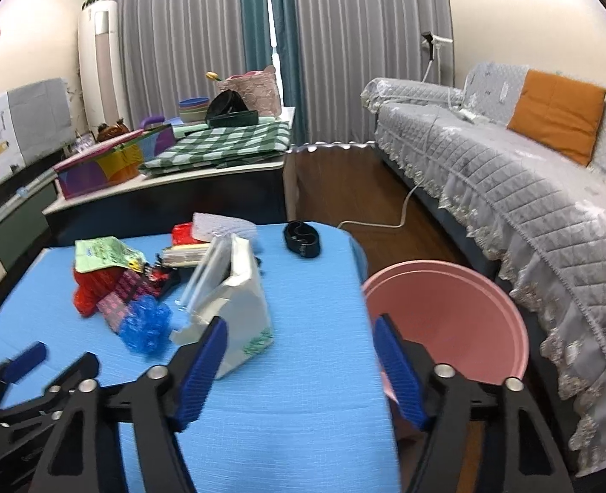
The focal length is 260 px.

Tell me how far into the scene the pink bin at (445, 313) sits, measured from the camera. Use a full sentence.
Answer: The pink bin at (445, 313) lies at roughly 38.9 cm from the camera.
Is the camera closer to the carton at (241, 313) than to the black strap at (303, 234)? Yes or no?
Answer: Yes
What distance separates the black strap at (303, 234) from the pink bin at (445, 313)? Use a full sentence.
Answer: The actual distance between the black strap at (303, 234) and the pink bin at (445, 313) is close to 27.7 cm.
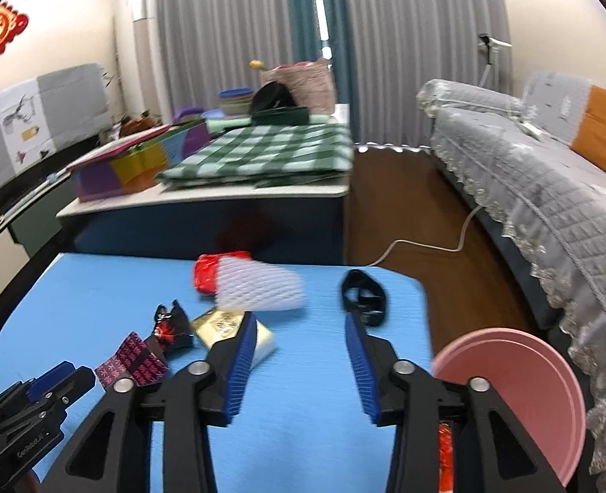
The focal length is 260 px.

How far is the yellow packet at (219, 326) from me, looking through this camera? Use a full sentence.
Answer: By my estimate, the yellow packet at (219, 326) is 22.9 cm from the camera.
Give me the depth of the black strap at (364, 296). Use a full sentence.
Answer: The black strap at (364, 296) has a depth from the camera of 24.9 cm.
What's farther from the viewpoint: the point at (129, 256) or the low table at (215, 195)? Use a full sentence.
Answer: For the point at (129, 256) versus the low table at (215, 195), the deeper object is the point at (129, 256).
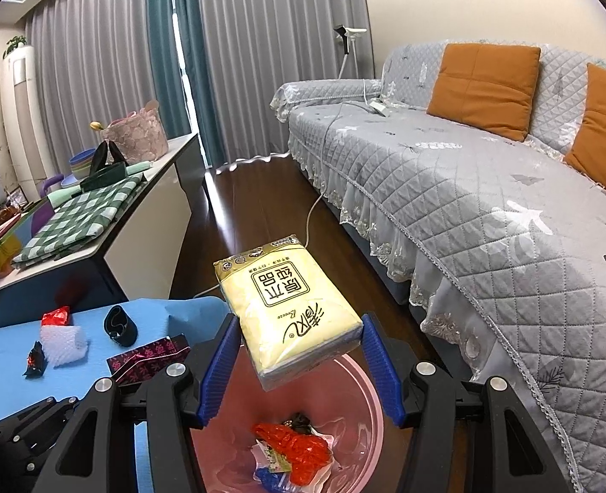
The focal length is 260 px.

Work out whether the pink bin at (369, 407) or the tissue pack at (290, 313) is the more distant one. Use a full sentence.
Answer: Of the pink bin at (369, 407) and the tissue pack at (290, 313), the one farther from the camera is the pink bin.
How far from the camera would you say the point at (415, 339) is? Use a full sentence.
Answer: From where the picture was taken, the point at (415, 339) is about 57.0 cm away.
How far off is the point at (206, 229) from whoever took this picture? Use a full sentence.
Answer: From where the picture was taken, the point at (206, 229) is about 114.5 cm away.
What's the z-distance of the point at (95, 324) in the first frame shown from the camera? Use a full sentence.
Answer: The point at (95, 324) in the first frame shown has a depth from the camera of 25.6 cm.
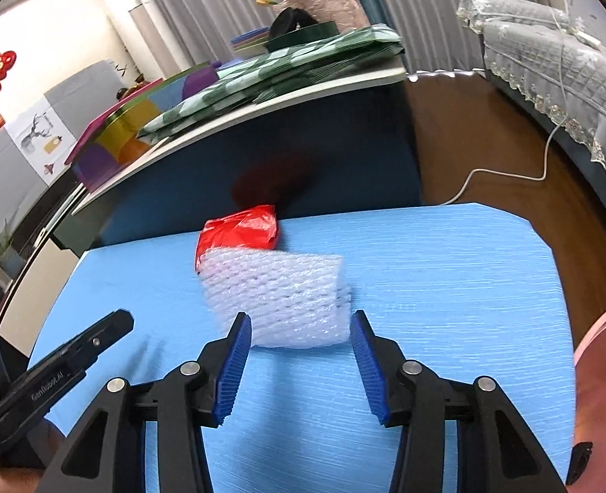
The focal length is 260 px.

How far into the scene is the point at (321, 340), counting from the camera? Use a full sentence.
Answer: The z-distance from the camera to the point at (321, 340) is 12.7 cm.
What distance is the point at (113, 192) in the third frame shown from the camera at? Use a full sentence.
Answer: The point at (113, 192) in the third frame shown has a depth from the camera of 42.6 cm.
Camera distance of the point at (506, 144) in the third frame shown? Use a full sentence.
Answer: The camera is separated from the point at (506, 144) in the third frame shown by 53.3 cm.
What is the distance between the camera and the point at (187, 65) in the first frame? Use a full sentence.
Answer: Along the camera's viewing axis, the point at (187, 65) in the first frame is 165.2 cm out.
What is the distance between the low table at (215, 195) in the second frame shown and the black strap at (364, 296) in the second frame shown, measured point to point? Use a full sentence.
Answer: The straight-line distance between the low table at (215, 195) in the second frame shown and the black strap at (364, 296) in the second frame shown is 20.2 cm.
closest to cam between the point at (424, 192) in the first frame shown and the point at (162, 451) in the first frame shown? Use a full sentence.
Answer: For the point at (424, 192) in the first frame shown versus the point at (162, 451) in the first frame shown, closer to the camera is the point at (162, 451) in the first frame shown.
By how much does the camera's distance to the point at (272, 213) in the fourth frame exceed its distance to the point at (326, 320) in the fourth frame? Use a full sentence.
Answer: Along the viewing axis, the point at (272, 213) in the fourth frame lies beyond the point at (326, 320) in the fourth frame by 8.0 cm.
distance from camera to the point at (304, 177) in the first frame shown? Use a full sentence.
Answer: From the lens, the point at (304, 177) in the first frame shown is about 148.6 cm away.
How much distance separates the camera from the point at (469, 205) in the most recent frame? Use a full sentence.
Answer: The camera sees the point at (469, 205) in the most recent frame at a depth of 16.3 cm.
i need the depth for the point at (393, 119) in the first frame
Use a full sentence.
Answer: The camera depth at the point at (393, 119) in the first frame is 122.2 cm.
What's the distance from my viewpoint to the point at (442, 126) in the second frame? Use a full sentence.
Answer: The range from the camera to the point at (442, 126) in the second frame is 117.1 cm.
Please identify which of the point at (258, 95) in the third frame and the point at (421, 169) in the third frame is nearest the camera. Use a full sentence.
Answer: Comparing how far the point at (258, 95) in the third frame and the point at (421, 169) in the third frame are from the camera, the nearer is the point at (421, 169) in the third frame.
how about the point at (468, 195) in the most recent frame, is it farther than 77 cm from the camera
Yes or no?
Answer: No
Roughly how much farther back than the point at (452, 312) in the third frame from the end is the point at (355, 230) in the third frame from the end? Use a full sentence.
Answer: Depth-wise, the point at (355, 230) in the third frame from the end exceeds the point at (452, 312) in the third frame from the end by 34.9 cm.
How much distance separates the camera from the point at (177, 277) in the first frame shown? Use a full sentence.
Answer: Looking through the camera, the point at (177, 277) in the first frame shown is about 31.4 cm away.
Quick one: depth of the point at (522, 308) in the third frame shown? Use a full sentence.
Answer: Relative to the camera, the point at (522, 308) in the third frame shown sits at a depth of 22.3 cm.
